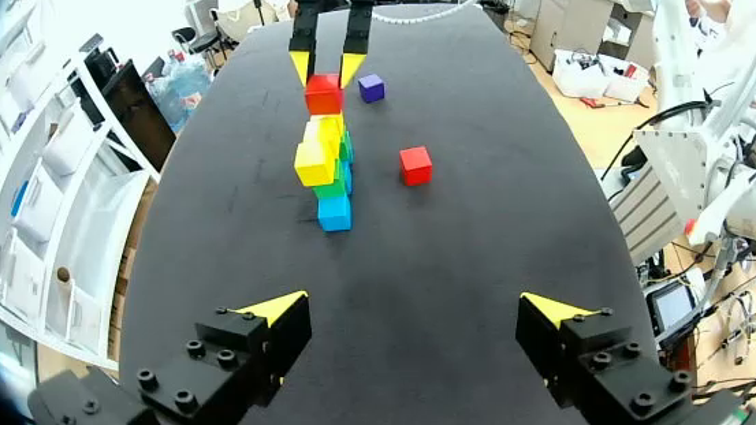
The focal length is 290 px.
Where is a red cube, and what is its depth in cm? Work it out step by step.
Location: (416, 161)
Edge pixels: (414, 147), (419, 184)
Size in pixels = √((419 − 414)² + (184 − 147)²) = 37 px
Actual size ≈ 4.3 cm
Depth = focal length × actual size / size in pixels = 290 × 4.3 / 37 = 33.7 cm
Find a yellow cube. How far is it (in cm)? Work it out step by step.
Location: (315, 168)
Edge pixels: (315, 142), (315, 185)
Size in pixels = 185 − 142 = 43 px
Actual size ≈ 4.0 cm
Depth = focal length × actual size / size in pixels = 290 × 4.0 / 43 = 27.0 cm
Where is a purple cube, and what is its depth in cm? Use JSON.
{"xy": [369, 84], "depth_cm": 41.3}
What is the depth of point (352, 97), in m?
0.442
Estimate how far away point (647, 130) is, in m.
0.454
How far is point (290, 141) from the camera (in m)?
0.389
